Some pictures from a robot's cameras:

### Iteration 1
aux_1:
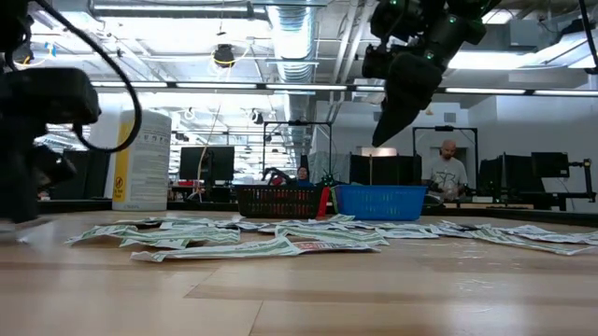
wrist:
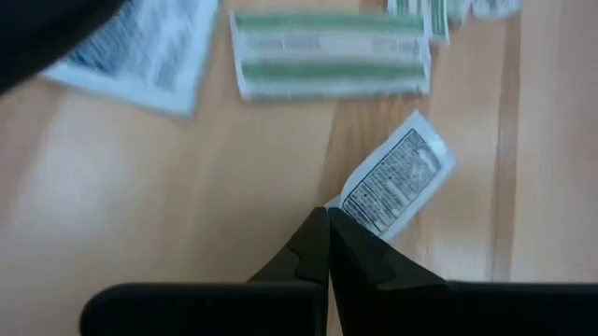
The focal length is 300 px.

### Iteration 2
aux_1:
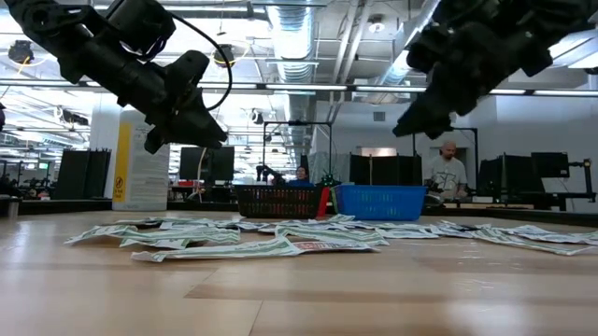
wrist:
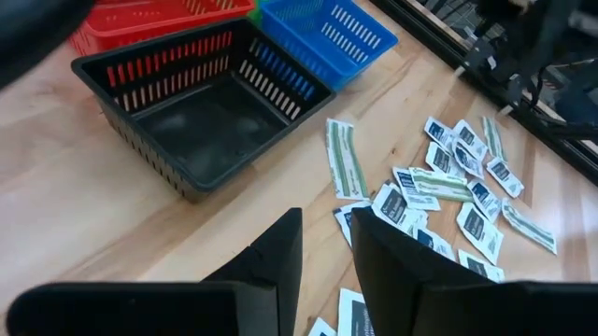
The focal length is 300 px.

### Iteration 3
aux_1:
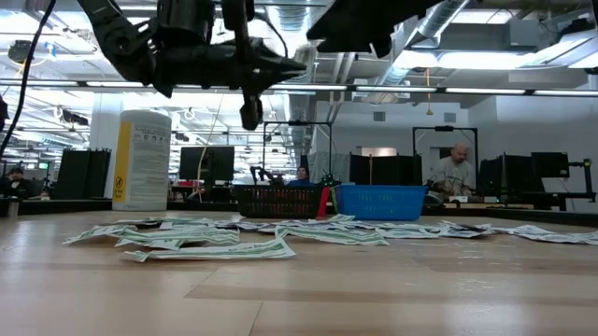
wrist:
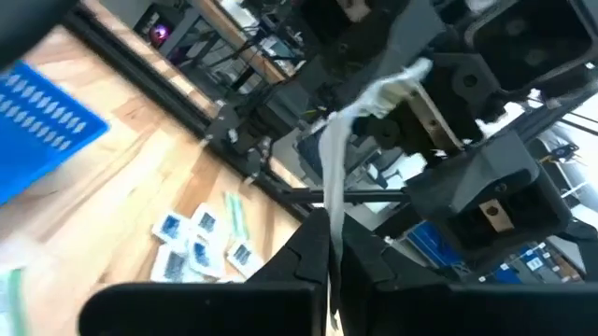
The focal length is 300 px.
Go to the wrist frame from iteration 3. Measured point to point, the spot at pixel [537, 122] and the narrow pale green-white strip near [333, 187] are 62.1 centimetres apart.
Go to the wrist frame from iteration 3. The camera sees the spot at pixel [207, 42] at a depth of 253.1 centimetres.
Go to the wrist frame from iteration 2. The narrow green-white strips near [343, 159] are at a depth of 29.7 centimetres.
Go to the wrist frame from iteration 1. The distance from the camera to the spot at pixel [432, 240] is 13.0 centimetres.
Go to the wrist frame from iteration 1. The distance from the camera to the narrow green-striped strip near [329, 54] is 12.4 centimetres.
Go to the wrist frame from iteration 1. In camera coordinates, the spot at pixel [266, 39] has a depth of 11.6 centimetres.
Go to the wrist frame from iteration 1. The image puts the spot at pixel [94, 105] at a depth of 9.4 centimetres.
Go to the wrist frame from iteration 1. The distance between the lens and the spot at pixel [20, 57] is 8.8 centimetres.
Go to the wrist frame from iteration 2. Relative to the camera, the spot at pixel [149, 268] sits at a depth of 17.9 centimetres.
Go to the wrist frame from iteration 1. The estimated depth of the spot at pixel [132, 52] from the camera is 9.9 centimetres.
